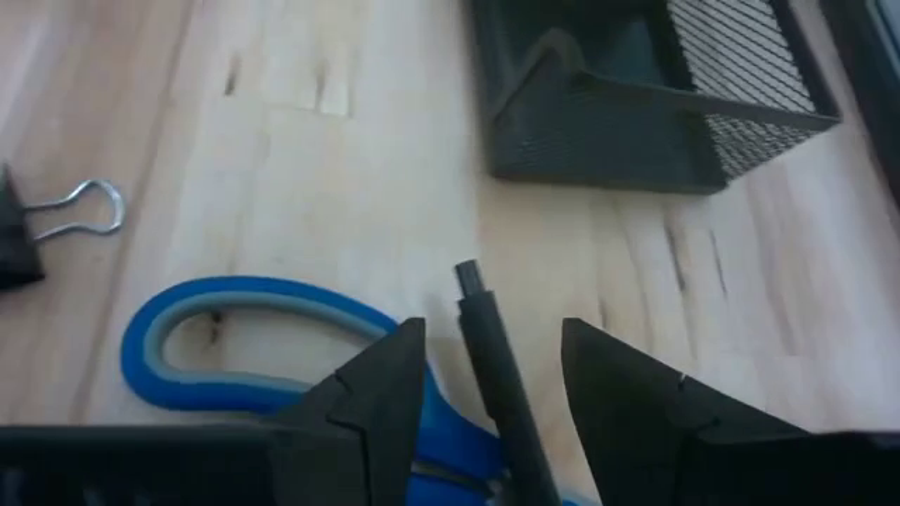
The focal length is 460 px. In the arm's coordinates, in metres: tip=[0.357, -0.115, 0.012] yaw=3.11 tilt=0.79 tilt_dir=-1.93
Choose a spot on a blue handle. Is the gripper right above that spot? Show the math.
Blue handle: pixel (457, 444)
Where the gripper would land: (480, 340)
Offset right in the image: about -0.005 m
Offset up in the image: about -0.025 m
Image right, in the arm's axes = (cos(yaw), sin(yaw)) = (cos(3.11), sin(3.11)) = (-1.000, 0.032)
Image up, in the arm's axes = (-sin(yaw), cos(yaw)) = (-0.032, -1.000)
Move = offset right * image right + offset up * image up = -0.005 * (-1.000, 0.032) + (-0.025) * (-0.032, -1.000) = (0.006, 0.025) m
New position = tip + move = (0.357, -0.115) + (0.006, 0.025) = (0.363, -0.090) m
Distance to move = sqrt(0.006^2 + 0.025^2) = 0.026 m
Lined up (within 0.02 m)? 0.026 >= 0.02, so no
